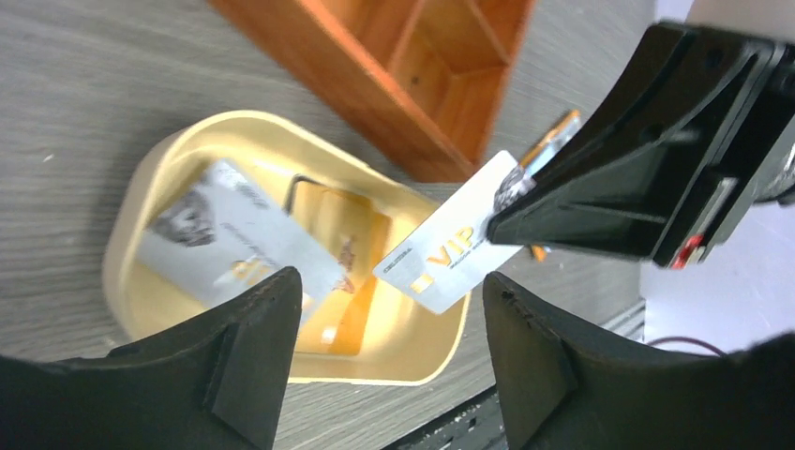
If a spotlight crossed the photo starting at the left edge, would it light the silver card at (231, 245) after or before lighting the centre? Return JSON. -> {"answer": "before"}
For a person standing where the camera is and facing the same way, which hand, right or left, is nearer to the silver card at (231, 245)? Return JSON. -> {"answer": "left"}
